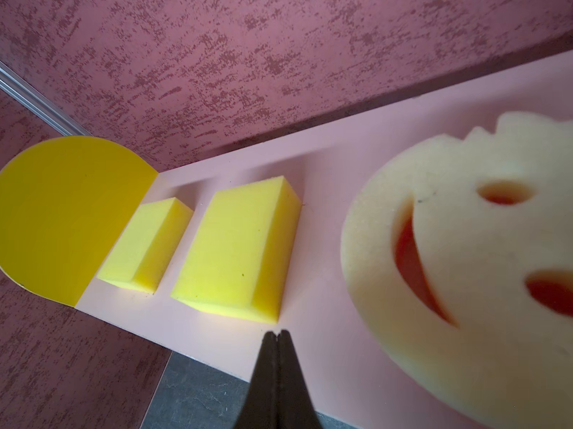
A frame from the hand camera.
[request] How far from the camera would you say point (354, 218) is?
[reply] It's roughly 112 mm from the lens.
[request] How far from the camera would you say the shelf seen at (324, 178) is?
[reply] It's roughly 193 mm from the lens.
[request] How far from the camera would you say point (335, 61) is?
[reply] It's roughly 291 mm from the lens.
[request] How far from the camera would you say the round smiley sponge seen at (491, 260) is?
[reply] It's roughly 81 mm from the lens.
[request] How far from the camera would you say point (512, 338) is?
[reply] It's roughly 69 mm from the lens.
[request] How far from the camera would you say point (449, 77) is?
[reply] It's roughly 278 mm from the lens.
